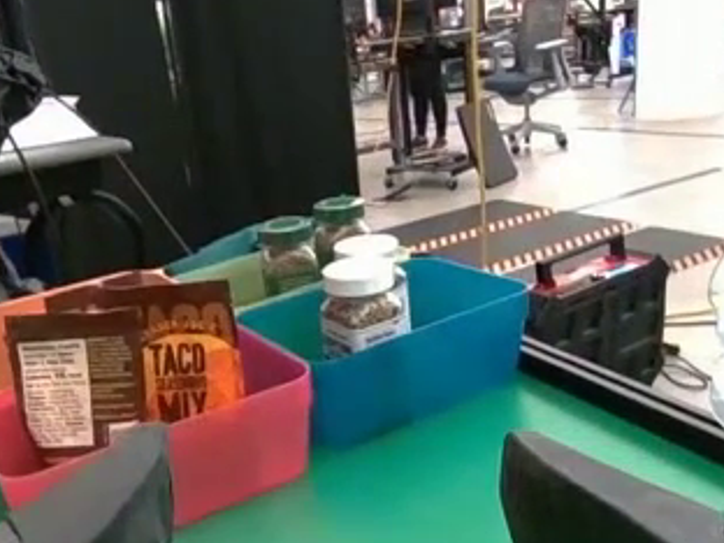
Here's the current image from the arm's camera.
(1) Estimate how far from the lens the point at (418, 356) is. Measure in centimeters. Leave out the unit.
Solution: 48.7
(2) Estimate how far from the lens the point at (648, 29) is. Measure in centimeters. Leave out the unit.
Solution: 583.6
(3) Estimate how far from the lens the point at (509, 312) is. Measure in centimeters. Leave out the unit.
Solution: 52.3
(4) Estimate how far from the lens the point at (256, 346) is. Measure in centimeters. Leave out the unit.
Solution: 48.8
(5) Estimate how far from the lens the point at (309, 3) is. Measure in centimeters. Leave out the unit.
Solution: 236.1
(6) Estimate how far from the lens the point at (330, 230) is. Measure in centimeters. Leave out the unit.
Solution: 63.3
